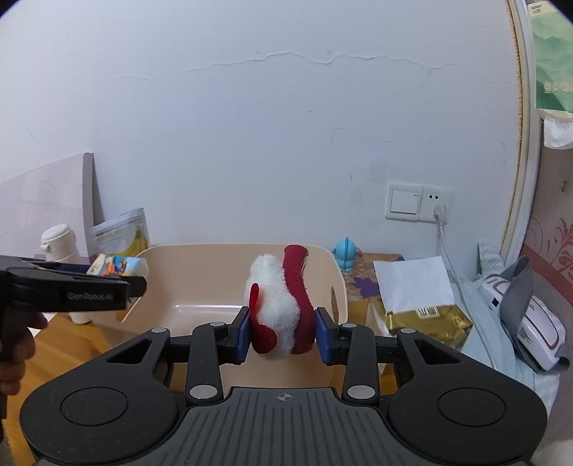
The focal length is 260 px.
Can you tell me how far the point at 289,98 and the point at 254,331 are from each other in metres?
0.53

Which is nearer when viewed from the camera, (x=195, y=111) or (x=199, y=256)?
(x=199, y=256)

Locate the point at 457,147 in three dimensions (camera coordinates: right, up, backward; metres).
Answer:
(0.410, 0.247, -0.501)

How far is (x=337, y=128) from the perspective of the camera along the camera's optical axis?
52.3 centimetres

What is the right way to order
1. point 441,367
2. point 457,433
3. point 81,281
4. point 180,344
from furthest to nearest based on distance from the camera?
point 81,281
point 180,344
point 441,367
point 457,433

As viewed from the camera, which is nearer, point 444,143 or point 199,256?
point 199,256

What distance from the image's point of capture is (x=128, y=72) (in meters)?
0.48

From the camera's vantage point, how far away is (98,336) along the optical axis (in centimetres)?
36.3

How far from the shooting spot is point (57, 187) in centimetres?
57.5

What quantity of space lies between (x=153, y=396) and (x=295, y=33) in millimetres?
634

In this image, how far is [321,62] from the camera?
46.0 centimetres

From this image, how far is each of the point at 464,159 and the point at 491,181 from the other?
0.358 ft

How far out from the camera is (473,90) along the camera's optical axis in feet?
1.41

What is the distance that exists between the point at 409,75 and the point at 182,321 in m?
0.67

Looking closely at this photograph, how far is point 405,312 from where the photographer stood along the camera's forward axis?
318mm

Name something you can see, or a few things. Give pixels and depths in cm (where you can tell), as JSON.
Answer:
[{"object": "bin", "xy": [322, 265], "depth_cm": 38.3}, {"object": "gold tissue box", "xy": [419, 308], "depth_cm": 32.3}, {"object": "tissue pack", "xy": [118, 267]}]

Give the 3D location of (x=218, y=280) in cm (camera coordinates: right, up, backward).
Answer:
(-10.5, -4.6, -42.5)

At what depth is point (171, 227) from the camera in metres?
0.66
